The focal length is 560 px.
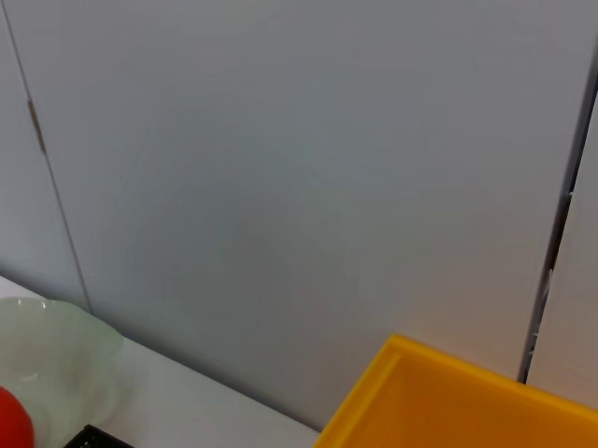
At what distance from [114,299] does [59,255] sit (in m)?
0.071

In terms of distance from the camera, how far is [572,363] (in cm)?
30.8

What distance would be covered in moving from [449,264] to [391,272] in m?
0.038

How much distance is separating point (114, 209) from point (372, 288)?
228mm

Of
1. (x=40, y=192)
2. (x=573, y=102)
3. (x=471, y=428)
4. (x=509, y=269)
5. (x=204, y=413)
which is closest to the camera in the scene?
(x=573, y=102)

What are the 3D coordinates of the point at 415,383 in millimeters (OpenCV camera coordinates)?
(69, 98, 354)

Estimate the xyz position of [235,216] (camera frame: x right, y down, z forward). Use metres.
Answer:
(-0.048, -0.007, 0.390)

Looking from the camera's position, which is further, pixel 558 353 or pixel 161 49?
pixel 161 49

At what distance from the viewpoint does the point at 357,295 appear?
366mm

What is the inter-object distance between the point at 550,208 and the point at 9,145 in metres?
0.440

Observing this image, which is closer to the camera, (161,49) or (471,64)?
(471,64)

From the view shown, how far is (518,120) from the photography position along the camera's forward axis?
0.265m

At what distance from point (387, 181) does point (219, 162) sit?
0.394 feet

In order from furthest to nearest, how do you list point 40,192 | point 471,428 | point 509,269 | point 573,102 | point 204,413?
point 40,192, point 204,413, point 471,428, point 509,269, point 573,102

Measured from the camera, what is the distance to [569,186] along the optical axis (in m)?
0.268

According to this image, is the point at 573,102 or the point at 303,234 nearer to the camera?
the point at 573,102

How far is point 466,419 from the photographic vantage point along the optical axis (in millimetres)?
344

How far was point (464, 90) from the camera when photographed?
27.1 centimetres

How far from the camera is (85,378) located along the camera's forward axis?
0.453 metres

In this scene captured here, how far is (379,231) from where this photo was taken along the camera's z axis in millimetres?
334

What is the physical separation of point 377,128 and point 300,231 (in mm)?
94

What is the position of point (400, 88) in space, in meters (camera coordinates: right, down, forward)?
(0.048, -0.070, 0.287)

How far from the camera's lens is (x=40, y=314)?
1.584 ft
